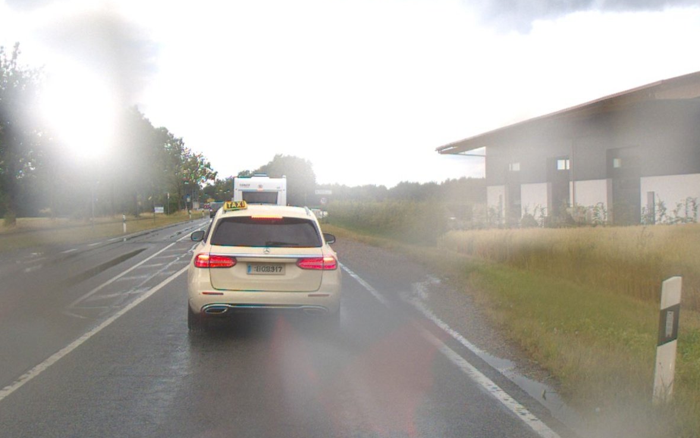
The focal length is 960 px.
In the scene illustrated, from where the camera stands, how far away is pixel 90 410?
704 centimetres

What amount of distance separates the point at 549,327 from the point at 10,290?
36.0ft

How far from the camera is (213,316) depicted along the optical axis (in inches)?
418

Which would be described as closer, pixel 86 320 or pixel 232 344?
pixel 232 344

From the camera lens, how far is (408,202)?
52.3m

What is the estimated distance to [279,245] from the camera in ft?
34.8

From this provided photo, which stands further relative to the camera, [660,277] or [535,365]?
[660,277]

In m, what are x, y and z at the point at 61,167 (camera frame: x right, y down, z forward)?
(-23.91, -4.04, 78.12)

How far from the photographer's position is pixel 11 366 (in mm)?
8884

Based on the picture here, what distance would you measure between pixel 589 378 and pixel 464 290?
911cm

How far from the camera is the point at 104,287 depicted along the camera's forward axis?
17399 millimetres

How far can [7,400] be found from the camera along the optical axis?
7.31 metres

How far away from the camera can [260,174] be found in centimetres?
4324

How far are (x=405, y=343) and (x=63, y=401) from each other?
14.0 feet

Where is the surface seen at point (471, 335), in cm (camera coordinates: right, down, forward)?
(143, 131, 1147)

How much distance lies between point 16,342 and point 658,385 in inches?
272

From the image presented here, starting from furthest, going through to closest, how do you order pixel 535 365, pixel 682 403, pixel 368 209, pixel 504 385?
1. pixel 368 209
2. pixel 535 365
3. pixel 504 385
4. pixel 682 403

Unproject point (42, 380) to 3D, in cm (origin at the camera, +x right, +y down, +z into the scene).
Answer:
(-263, 132, 809)

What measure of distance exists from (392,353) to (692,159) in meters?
48.8

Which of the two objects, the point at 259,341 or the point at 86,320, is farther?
the point at 86,320

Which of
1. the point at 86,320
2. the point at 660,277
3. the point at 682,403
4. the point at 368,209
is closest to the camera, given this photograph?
the point at 682,403

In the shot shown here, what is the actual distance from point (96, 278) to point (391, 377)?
12558mm

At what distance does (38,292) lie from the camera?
16.9 metres
